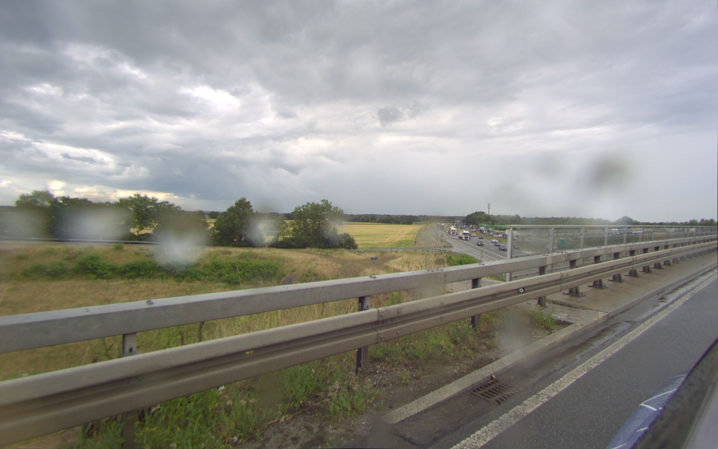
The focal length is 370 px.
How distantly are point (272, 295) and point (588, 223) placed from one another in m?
54.3

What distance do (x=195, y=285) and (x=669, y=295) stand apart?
68610 mm

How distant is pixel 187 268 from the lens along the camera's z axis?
74.2m

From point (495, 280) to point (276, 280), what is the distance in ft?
203

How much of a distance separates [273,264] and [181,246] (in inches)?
943

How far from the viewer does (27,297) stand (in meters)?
54.1

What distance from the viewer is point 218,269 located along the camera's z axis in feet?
237

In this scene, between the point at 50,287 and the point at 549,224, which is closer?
the point at 549,224

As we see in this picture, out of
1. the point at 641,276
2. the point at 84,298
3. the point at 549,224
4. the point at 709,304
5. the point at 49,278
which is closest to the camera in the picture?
the point at 709,304

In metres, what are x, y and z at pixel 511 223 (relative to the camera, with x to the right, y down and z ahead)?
(3.11, 0.05, 7.37)

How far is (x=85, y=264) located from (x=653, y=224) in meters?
85.5

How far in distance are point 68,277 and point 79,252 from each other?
7.66 metres

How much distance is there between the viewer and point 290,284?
206 ft

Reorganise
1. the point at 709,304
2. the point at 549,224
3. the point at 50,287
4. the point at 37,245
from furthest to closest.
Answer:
the point at 37,245, the point at 50,287, the point at 549,224, the point at 709,304

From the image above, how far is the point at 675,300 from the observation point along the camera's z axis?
706 cm

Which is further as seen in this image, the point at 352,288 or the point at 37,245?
the point at 37,245

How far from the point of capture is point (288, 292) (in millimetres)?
60110

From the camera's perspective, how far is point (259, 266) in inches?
2771

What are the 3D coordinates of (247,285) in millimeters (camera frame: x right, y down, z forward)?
(-18120, 10682, 63021)

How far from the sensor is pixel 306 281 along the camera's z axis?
6414 cm

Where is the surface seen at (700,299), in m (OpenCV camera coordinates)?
(6.66, 1.48, 7.15)

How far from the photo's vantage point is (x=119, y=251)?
254 feet

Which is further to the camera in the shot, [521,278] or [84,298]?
[84,298]
